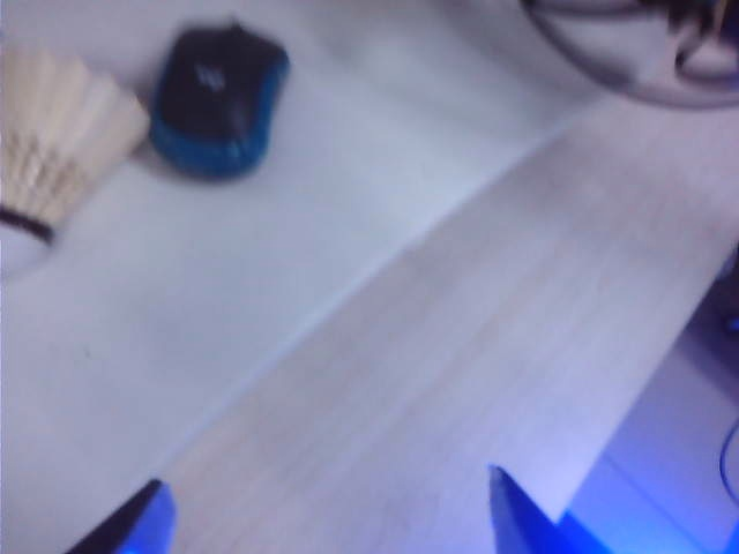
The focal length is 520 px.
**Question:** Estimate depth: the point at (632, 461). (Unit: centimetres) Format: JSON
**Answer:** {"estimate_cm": 106.5}

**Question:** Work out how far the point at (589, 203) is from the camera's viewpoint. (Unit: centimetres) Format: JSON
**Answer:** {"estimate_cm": 38.0}

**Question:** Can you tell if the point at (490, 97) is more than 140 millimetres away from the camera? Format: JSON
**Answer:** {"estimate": true}

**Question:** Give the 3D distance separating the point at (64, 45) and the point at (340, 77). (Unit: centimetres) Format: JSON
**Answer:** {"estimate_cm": 14.5}

